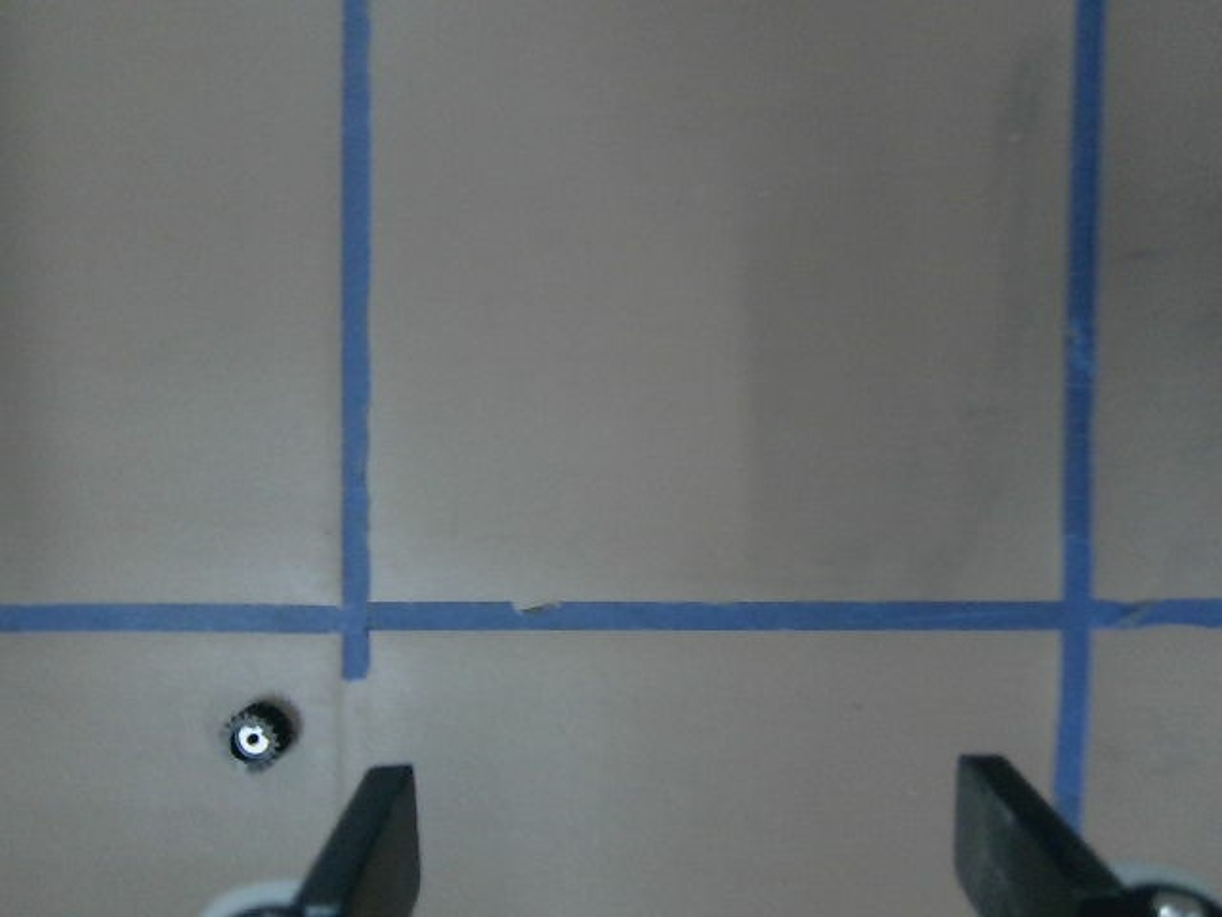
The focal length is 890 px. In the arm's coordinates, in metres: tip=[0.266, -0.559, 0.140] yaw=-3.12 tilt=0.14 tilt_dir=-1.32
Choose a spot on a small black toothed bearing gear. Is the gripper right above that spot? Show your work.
Small black toothed bearing gear: pixel (260, 734)
Spot straight below the gripper: (666, 638)
Error right in the picture ~ -0.140 m
Error up in the picture ~ -0.029 m
Picture right, in the arm's axes = (cos(yaw), sin(yaw)) = (cos(-3.12), sin(-3.12)) = (-1.000, -0.022)
Picture up, in the arm's axes = (-sin(yaw), cos(yaw)) = (0.022, -1.000)
Move = error right * picture right + error up * picture up = -0.140 * (-1.000, -0.022) + (-0.029) * (0.022, -1.000) = (0.139, 0.032) m
New position = tip + move = (0.266, -0.559) + (0.139, 0.032) = (0.405, -0.527) m
Length of the move = sqrt(0.139**2 + 0.032**2) = 0.143 m
Lined up (within 0.02 m)? 0.143 >= 0.02, so no
